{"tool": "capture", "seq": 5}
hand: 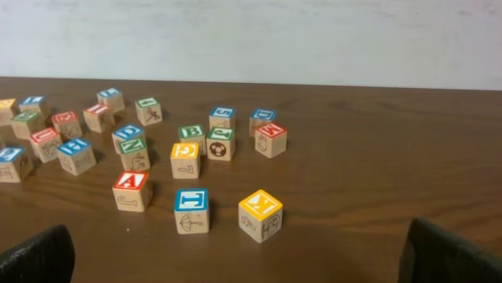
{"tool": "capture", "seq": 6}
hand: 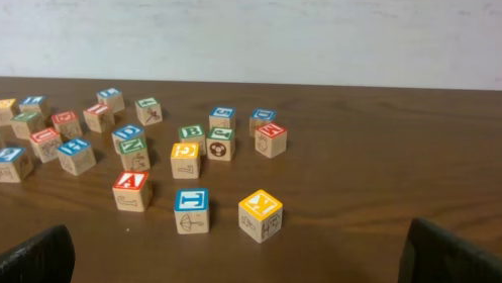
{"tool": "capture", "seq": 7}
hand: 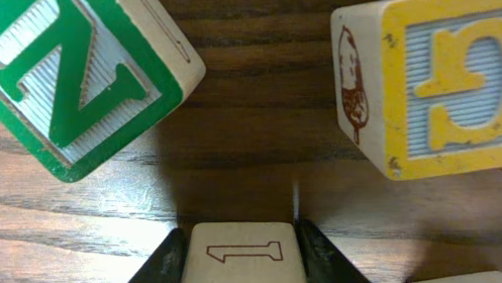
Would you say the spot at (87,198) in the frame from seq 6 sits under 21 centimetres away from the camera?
No

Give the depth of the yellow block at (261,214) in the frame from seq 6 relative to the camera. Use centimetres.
Approximately 29.5 centimetres

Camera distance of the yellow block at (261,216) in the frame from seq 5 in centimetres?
Approximately 29.3 centimetres

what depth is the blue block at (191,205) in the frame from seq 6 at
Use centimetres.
Approximately 30.2 centimetres

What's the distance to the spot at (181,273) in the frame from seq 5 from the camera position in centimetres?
Approximately 27.6 centimetres

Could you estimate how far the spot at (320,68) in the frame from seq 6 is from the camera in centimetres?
Approximately 60.0 centimetres

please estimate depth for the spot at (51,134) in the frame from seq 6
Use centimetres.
Approximately 40.3 centimetres

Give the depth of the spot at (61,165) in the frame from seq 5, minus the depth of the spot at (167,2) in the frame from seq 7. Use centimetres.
30.9 centimetres

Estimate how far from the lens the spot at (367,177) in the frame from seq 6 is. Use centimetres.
Approximately 39.1 centimetres

